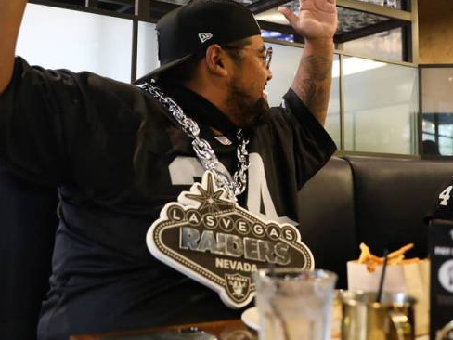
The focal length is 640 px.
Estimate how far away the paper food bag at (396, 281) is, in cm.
88.5
